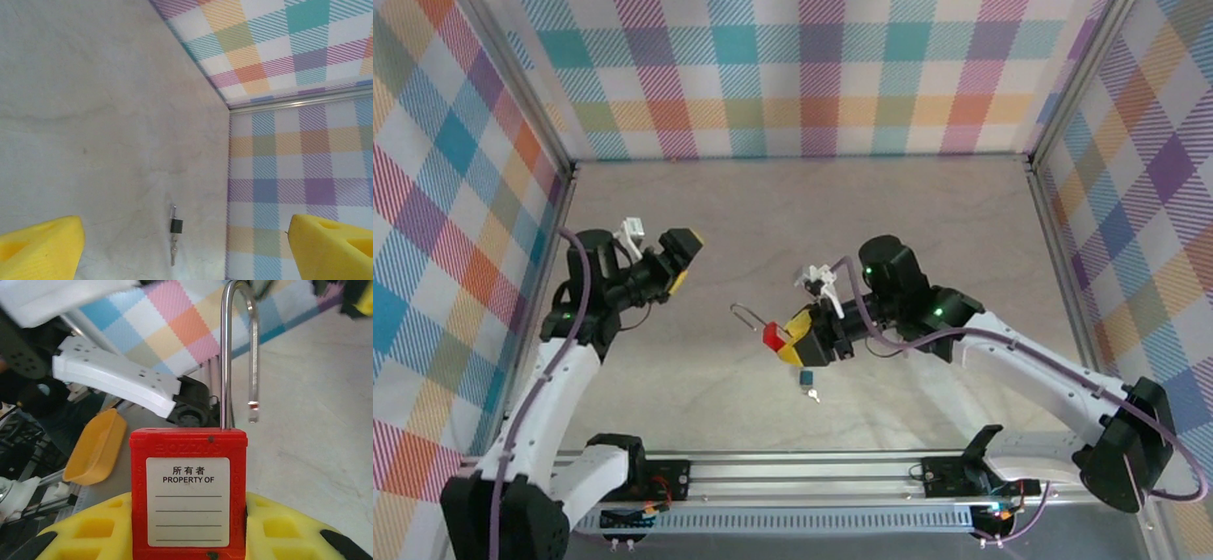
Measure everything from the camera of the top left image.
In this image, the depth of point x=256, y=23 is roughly 0.569 meters.
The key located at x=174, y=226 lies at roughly 0.486 meters from the camera.
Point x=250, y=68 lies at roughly 0.738 meters from the camera.
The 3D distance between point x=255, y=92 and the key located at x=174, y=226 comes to 0.605 meters.
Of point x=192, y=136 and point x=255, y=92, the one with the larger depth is point x=255, y=92.
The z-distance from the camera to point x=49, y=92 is 0.278 meters.
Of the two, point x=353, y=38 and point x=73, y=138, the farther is point x=353, y=38.
